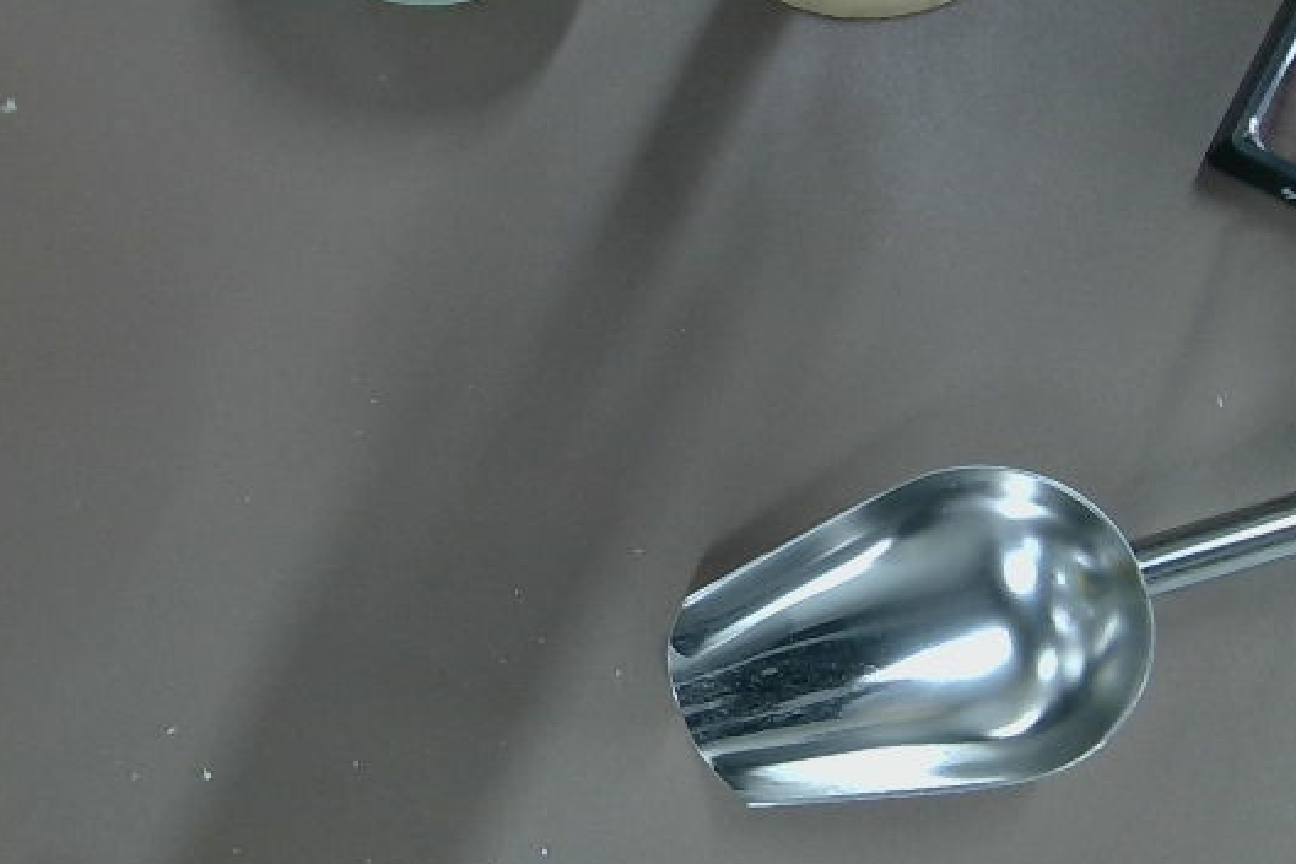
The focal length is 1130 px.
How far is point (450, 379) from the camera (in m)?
0.393
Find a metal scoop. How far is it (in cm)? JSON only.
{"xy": [941, 639], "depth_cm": 35.8}
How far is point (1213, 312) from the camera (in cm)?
38.8
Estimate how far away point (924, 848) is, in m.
0.378
